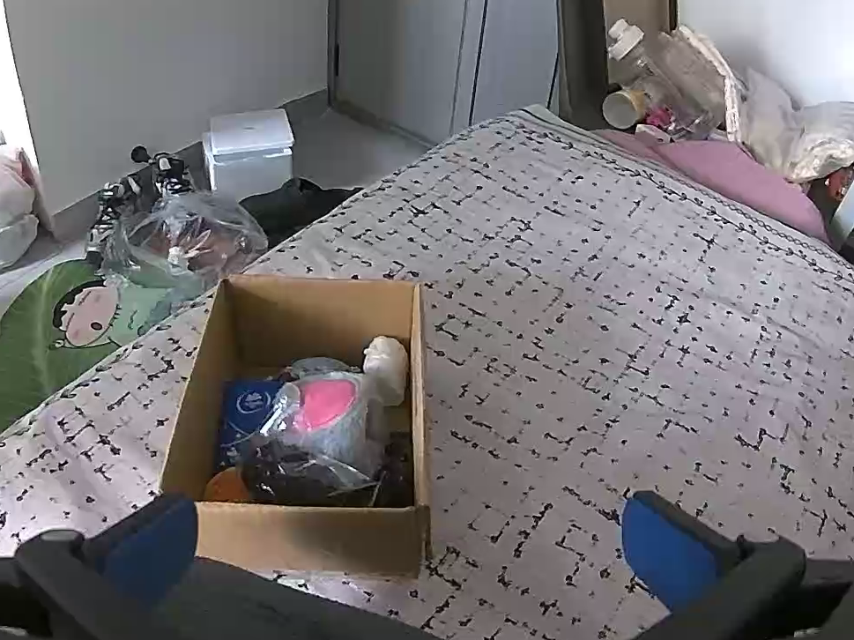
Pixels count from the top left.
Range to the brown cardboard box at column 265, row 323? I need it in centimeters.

Around 50.4cm.

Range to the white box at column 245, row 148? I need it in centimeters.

Around 140.8cm.

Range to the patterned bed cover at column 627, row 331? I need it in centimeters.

Around 59.2cm.

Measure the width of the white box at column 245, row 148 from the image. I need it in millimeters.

Somewhere near 198mm.

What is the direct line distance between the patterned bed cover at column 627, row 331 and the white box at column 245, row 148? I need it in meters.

Around 1.088m.

